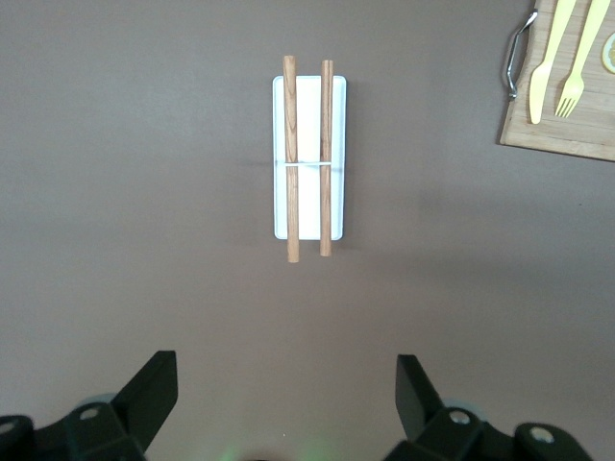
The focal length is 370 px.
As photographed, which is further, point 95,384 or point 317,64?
point 95,384

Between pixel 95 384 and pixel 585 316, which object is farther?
pixel 95 384

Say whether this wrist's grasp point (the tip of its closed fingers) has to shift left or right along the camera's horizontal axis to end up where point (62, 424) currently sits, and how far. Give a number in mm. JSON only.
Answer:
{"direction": "left", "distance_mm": 61}

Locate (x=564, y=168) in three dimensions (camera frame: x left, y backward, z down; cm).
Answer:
(-38.1, -55.3, -9.9)

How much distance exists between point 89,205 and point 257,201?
270 millimetres

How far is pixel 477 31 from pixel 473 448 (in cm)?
57.5

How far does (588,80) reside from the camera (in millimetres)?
511

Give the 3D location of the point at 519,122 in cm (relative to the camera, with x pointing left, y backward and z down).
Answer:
(-29.6, -52.4, -15.9)

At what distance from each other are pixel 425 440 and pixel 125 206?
1.970ft

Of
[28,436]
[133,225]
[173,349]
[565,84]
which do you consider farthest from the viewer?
[173,349]

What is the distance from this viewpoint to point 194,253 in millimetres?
603

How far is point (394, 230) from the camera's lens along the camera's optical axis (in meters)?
0.584

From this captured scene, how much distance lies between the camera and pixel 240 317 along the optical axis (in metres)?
0.625

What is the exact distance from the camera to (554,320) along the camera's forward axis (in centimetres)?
60.6

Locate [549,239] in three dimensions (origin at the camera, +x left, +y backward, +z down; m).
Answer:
(-0.373, -0.578, 0.008)

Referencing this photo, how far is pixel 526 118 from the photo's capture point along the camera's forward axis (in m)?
0.523

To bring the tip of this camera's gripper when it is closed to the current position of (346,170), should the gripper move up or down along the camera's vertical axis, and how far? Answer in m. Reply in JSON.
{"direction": "up", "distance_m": 0.160}

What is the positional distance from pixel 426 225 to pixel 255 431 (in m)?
0.476

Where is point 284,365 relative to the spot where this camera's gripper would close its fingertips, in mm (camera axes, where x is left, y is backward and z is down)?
(34, -478, 164)

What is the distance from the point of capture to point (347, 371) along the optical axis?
640 mm

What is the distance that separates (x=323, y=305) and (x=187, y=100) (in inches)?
15.06

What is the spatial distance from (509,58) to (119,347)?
0.768m

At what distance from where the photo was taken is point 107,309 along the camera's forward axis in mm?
631

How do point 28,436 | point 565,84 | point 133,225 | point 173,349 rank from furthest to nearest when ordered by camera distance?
1. point 173,349
2. point 133,225
3. point 565,84
4. point 28,436

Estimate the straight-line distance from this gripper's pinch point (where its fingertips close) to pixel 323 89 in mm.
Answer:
367

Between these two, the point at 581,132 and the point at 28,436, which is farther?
the point at 581,132

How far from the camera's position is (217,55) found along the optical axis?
53.6 cm
